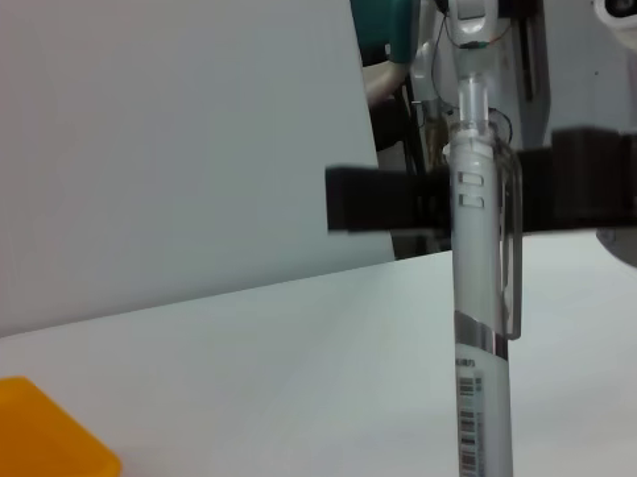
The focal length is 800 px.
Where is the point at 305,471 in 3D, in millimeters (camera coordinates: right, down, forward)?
(-8, 139, 474)

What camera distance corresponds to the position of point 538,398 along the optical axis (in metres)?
0.494

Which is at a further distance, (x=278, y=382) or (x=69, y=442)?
(x=278, y=382)

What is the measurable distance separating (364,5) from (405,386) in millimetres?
1213

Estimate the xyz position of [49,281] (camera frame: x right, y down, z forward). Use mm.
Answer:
(-249, 40, 737)

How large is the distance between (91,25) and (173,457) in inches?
13.98

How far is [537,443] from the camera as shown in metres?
0.457

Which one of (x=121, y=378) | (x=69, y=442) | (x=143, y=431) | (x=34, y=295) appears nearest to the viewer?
(x=69, y=442)

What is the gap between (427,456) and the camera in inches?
18.30

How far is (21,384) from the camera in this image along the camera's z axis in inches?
15.66

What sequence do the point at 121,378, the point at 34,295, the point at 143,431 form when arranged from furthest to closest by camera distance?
the point at 34,295, the point at 121,378, the point at 143,431

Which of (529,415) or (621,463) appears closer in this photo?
(621,463)

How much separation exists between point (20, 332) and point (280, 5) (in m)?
0.386

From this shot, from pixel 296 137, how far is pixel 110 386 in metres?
0.260

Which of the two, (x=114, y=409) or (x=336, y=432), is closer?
(x=336, y=432)

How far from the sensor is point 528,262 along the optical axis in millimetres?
658

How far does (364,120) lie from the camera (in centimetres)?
69.5

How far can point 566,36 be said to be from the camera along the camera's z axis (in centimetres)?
182.5

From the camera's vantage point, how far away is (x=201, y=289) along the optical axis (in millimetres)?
744

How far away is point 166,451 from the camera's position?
0.521 meters

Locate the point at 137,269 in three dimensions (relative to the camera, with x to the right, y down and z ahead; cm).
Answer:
(-16.7, 2.9, 73.6)

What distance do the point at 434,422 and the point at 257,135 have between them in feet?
1.018

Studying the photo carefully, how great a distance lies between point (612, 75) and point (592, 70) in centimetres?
4.6
